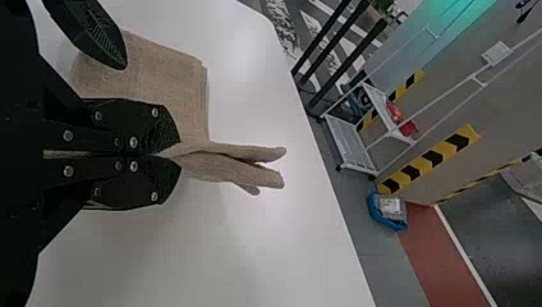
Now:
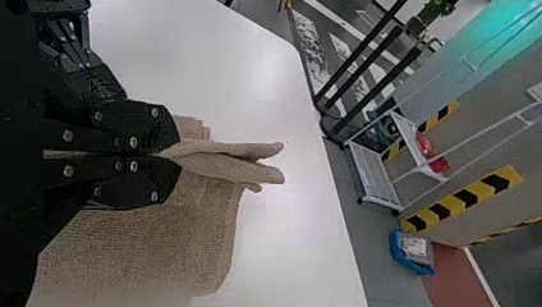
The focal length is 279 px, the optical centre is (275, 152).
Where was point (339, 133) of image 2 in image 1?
[315, 107]
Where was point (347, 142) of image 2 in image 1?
[323, 115]
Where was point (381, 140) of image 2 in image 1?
[355, 111]
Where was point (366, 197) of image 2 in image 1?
[343, 165]
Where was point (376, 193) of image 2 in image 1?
[353, 160]
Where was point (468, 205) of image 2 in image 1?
[434, 164]
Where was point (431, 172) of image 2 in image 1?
[401, 136]
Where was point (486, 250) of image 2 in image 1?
[452, 205]
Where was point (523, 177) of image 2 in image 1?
[479, 134]
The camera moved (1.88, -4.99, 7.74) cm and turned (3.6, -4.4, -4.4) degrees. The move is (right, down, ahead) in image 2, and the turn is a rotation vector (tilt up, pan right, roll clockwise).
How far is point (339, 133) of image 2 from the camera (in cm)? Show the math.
In image 1: (315, 107)
Lens distortion: small
Without the rotation = (315, 107) rotated by (-3.6, 4.4, 4.4) degrees = (339, 128)
Parallax in y = 128 − 133 = -5 px, too small to triangulate
Estimated depth ≈ 236.5 cm
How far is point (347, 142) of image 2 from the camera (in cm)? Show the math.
In image 1: (323, 115)
Lens distortion: small
Without the rotation = (323, 115) rotated by (-3.6, 4.4, 4.4) degrees = (347, 137)
Parallax in y = 137 − 142 = -5 px, too small to triangulate
Estimated depth ≈ 226.2 cm
